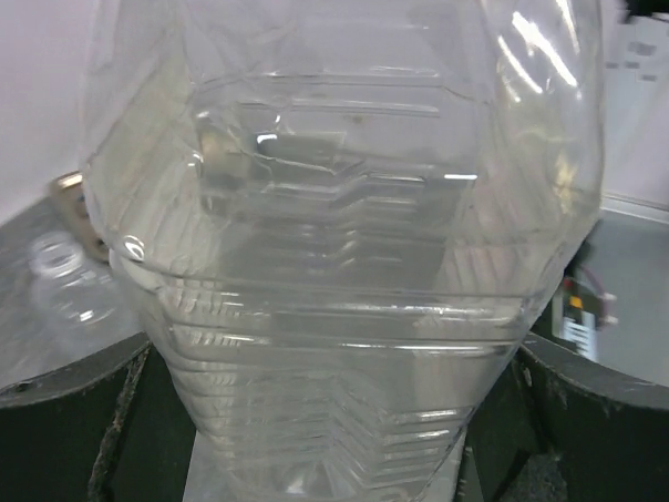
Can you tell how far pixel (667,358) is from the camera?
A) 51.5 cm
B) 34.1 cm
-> A)
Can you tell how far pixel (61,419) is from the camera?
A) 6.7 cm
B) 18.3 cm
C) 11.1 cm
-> A)
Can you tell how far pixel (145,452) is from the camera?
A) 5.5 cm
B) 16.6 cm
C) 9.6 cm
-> C)
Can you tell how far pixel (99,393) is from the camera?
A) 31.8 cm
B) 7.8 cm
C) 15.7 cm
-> B)
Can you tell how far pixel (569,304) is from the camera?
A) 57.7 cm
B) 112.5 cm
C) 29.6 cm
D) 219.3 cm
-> A)
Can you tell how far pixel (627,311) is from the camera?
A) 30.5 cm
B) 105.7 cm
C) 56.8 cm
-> C)
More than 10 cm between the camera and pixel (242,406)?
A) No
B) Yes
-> A)
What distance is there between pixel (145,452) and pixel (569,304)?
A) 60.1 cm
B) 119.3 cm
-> A)
